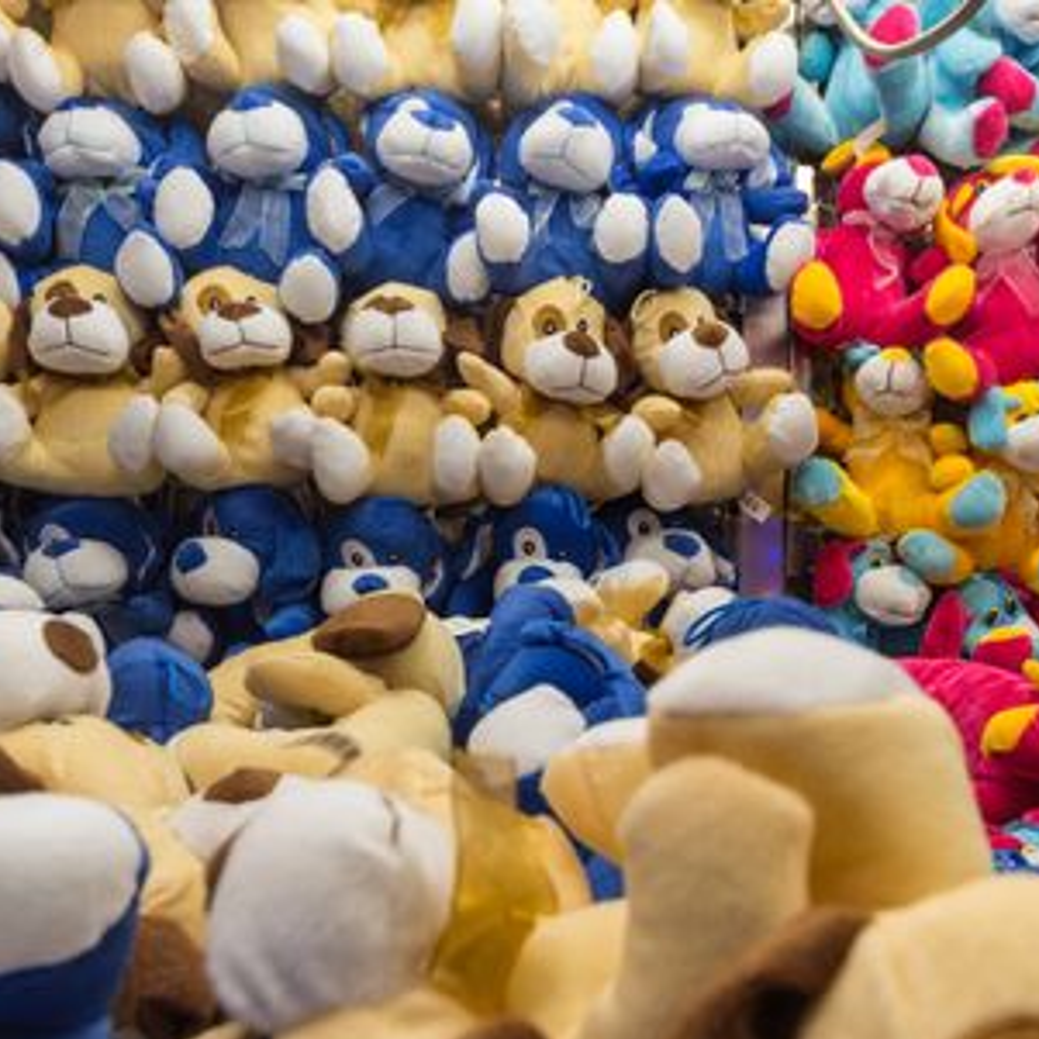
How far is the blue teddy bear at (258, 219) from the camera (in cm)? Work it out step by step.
Edge pixels: (297, 90), (298, 322)
Physical size ~ 22.0 cm
Apparent size = sqrt((298 - 297)**2 + (322 - 90)**2) = 232 px
Focal length ~ 1400 px
Distance = focal length * physical size / apparent size = 1400 * 22.0 / 232 = 132.8 cm
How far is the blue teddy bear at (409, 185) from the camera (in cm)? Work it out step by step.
Edge pixels: (448, 94), (448, 303)
Physical size ~ 20.2 cm
Apparent size = 303 - 94 = 209 px
Distance = focal length * physical size / apparent size = 1400 * 20.2 / 209 = 135.3 cm
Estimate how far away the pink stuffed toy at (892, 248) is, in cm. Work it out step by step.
Edge pixels: (878, 148), (878, 345)
Physical size ~ 20.7 cm
Apparent size = 345 - 148 = 197 px
Distance = focal length * physical size / apparent size = 1400 * 20.7 / 197 = 147.1 cm
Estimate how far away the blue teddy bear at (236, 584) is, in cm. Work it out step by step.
Edge pixels: (220, 490), (220, 658)
Physical size ~ 16.0 cm
Apparent size = 658 - 490 = 168 px
Distance = focal length * physical size / apparent size = 1400 * 16.0 / 168 = 133.3 cm
